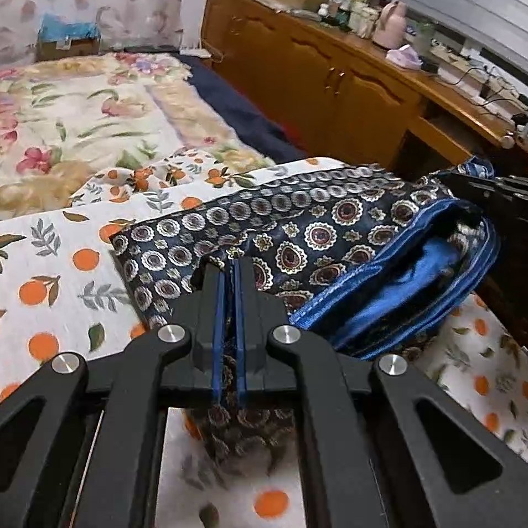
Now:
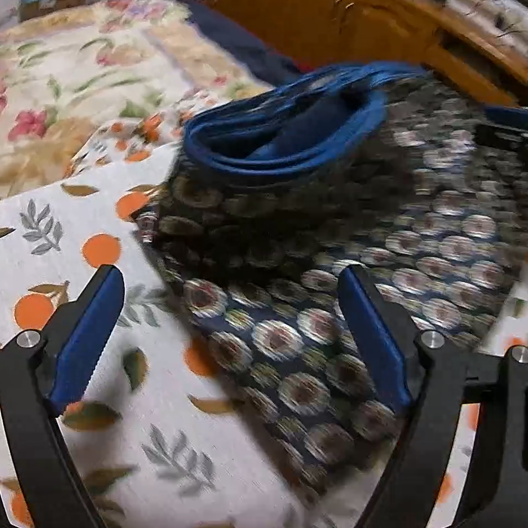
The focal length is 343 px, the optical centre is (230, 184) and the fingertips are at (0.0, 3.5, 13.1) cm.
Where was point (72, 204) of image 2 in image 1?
[69, 226]
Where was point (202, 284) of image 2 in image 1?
[148, 284]
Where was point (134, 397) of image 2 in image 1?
[92, 353]
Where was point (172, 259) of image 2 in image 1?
[133, 270]
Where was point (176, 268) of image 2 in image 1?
[134, 276]
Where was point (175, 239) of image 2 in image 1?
[136, 258]
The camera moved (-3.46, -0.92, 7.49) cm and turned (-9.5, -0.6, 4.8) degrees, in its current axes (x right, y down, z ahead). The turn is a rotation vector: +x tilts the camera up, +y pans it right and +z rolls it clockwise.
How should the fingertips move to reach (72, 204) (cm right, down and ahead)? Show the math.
Match in image 1: (69, 226)
Lens distortion: too large to triangulate
Depth by eye ≈ 17.6 cm
Right of the camera ≈ -8.7 cm
Down from the camera ≈ 1.1 cm
Offset = (right, down, depth) - fingertips = (-8.7, 1.1, 17.6) - (0.0, 3.5, 13.1) = (-8.7, -2.4, 4.5) cm
Would closing now pinch that exact spot? no
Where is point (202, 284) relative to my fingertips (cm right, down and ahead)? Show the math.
Match in image 1: (148, 284)
Lens distortion: too large to triangulate
Depth by eye ≈ 13.8 cm
Right of the camera ≈ -1.2 cm
Down from the camera ≈ 4.2 cm
Offset = (right, down, depth) - fingertips = (-1.2, 4.2, 13.8) - (0.0, 3.5, 13.1) = (-1.2, 0.7, 0.7) cm
Would closing now pinch that exact spot? maybe
